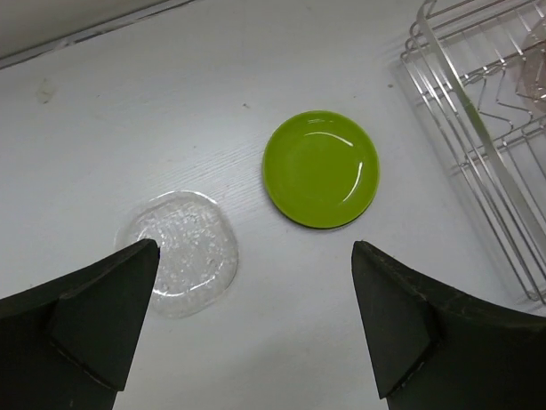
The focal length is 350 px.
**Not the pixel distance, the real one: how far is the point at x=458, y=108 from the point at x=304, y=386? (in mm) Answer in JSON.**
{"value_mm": 429}

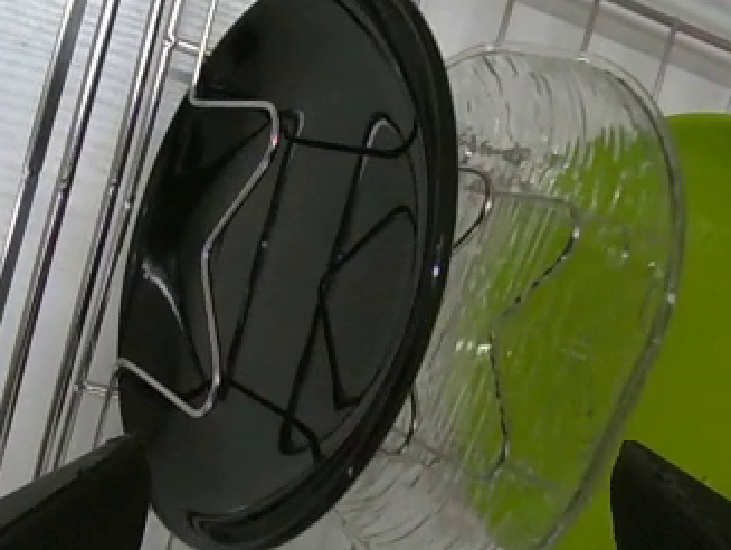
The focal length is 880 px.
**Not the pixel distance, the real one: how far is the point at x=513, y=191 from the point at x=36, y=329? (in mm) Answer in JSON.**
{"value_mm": 168}

